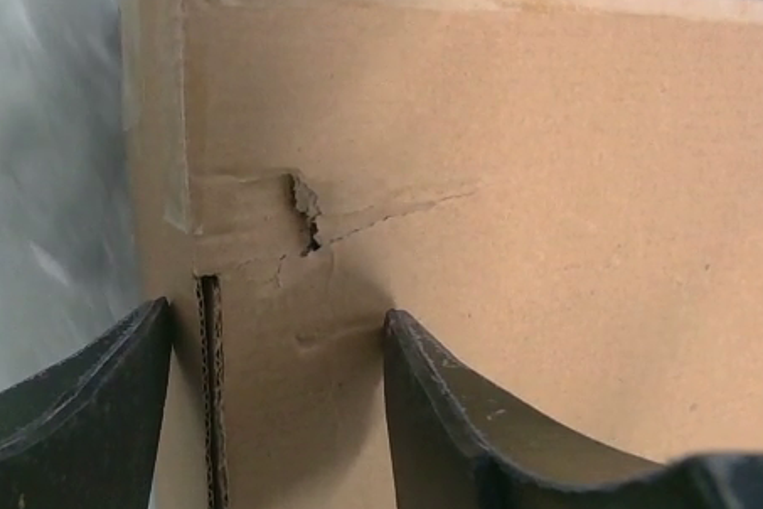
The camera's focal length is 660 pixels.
the box at (x=585, y=174) along-axis offset from the fingertips ... 1.4 inches
the box at (x=585, y=174) side relative to gripper (left/right) ... right
